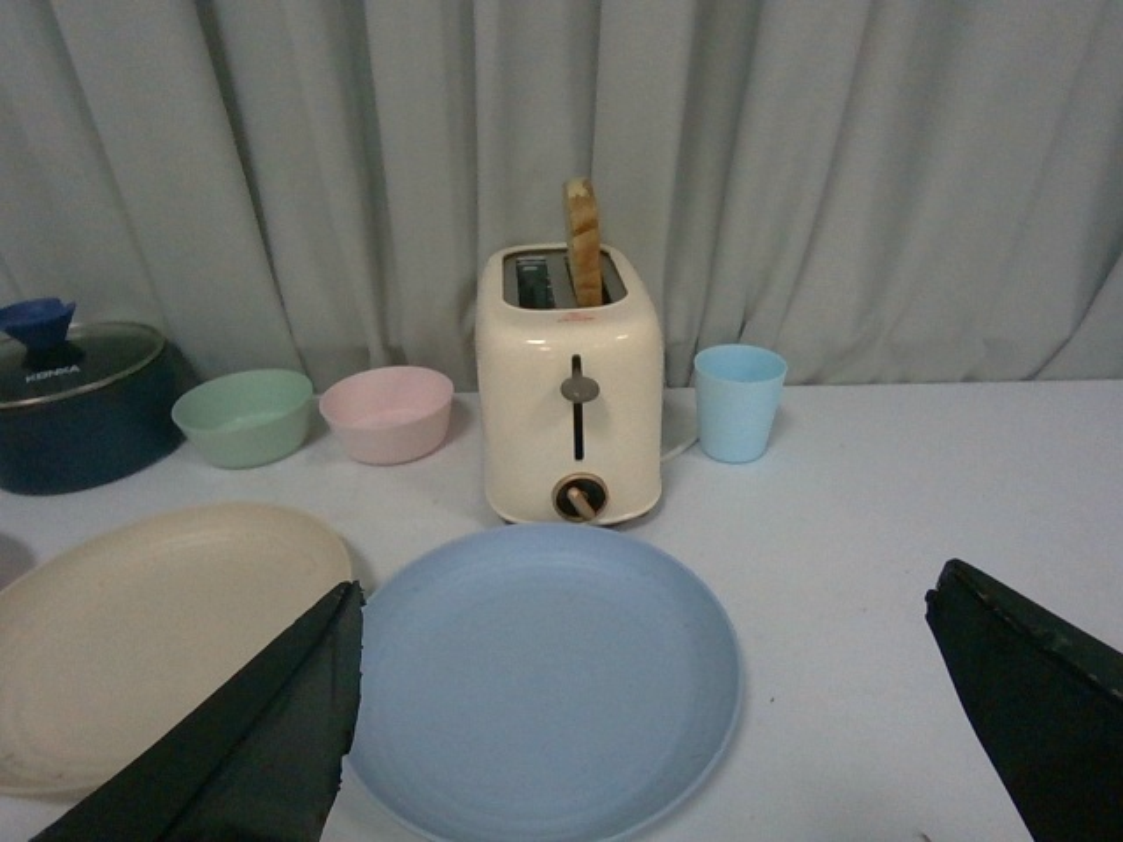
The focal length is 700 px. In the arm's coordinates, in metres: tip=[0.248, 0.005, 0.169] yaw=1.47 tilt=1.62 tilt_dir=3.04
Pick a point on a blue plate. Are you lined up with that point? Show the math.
Blue plate: at (551, 667)
Where the gripper would land if lowered vertically: below the picture
Offset right in the picture ≈ -0.021 m
Offset up in the picture ≈ 0.222 m
Picture right, in the arm's axes = (cos(yaw), sin(yaw)) = (cos(1.47), sin(1.47)) = (0.101, 0.995)
Picture up, in the arm's axes = (-sin(yaw), cos(yaw)) = (-0.995, 0.101)
Move = offset right × picture right + offset up × picture up = -0.021 × (0.101, 0.995) + 0.222 × (-0.995, 0.101) = (-0.223, 0.002) m
Goal = tip + move = (0.248, 0.005) + (-0.223, 0.002) = (0.025, 0.007) m
Distance to move = √((-0.223)² + 0.002²) = 0.223 m
Lined up (within 0.02 m)? 0.223 ≥ 0.02, so no
